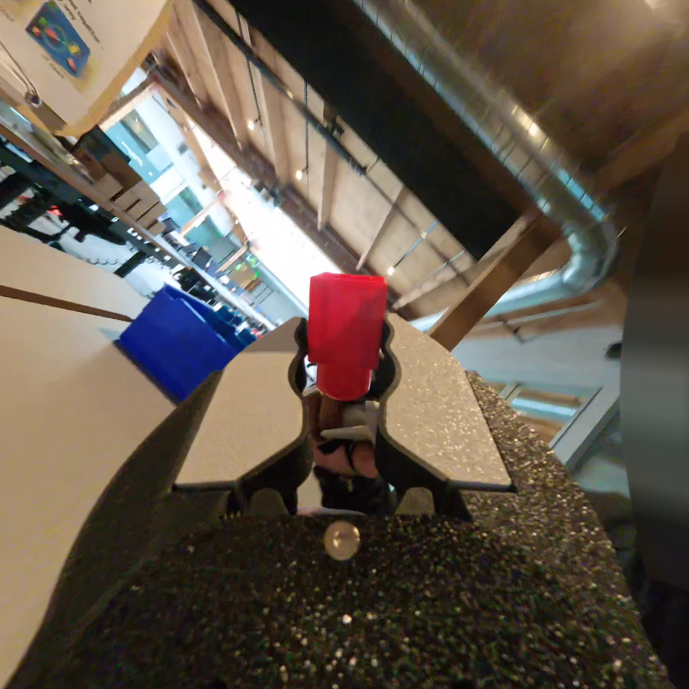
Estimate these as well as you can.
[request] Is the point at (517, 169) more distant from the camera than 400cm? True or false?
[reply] False.
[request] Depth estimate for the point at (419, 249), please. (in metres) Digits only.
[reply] 4.661
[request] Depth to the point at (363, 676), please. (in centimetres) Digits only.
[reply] 3.7
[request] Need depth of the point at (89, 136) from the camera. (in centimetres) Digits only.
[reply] 212.0
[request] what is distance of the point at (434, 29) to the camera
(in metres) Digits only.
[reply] 1.596
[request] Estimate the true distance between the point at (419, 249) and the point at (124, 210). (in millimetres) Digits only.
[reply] 3822
